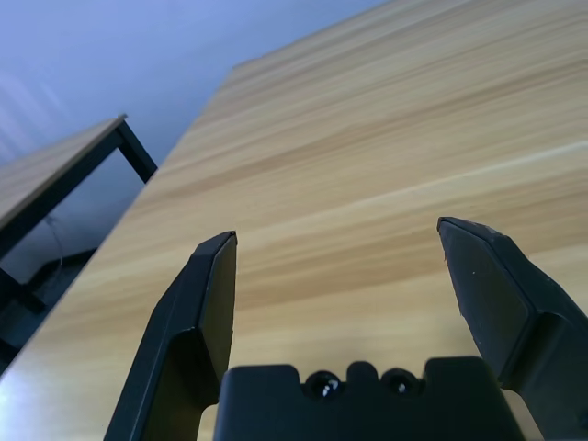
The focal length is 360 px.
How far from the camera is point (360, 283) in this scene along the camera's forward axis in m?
0.219

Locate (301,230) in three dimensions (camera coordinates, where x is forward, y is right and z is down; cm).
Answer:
(28.6, 0.3, 0.7)

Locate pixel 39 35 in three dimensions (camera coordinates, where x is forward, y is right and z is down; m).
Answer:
(1.116, -0.802, -0.575)

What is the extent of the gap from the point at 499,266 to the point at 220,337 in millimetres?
72

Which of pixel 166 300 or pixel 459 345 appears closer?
pixel 166 300

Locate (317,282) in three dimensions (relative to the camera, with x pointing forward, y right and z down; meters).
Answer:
(0.233, 0.013, 0.040)

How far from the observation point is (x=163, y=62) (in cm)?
111.9

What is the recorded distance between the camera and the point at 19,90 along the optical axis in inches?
49.03

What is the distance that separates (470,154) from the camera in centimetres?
28.6

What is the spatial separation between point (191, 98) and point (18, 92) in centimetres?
63.0

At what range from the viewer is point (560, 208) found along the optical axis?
0.212 m

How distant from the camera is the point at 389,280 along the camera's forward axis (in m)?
0.213

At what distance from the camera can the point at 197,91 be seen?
116.7cm

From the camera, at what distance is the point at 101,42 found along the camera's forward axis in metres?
1.107

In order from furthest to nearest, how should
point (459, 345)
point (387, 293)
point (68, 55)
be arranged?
1. point (68, 55)
2. point (387, 293)
3. point (459, 345)

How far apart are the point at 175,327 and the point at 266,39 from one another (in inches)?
43.03

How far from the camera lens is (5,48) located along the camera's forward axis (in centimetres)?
115.5

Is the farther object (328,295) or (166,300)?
(328,295)

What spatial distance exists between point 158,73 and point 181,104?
0.112 m

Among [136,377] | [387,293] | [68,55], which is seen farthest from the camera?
[68,55]

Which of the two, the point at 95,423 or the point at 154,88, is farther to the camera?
the point at 154,88

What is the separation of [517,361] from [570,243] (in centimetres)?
14.5
